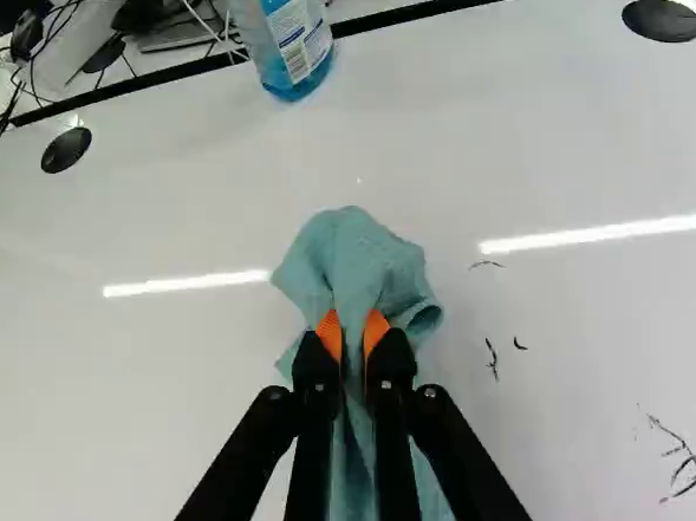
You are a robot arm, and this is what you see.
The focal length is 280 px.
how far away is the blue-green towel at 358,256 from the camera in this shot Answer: 15.5 centimeters
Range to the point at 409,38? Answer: 38.8 centimeters
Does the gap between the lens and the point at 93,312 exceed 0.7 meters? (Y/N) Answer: N
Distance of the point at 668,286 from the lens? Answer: 21.5 centimeters
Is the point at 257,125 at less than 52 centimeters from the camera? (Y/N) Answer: Y
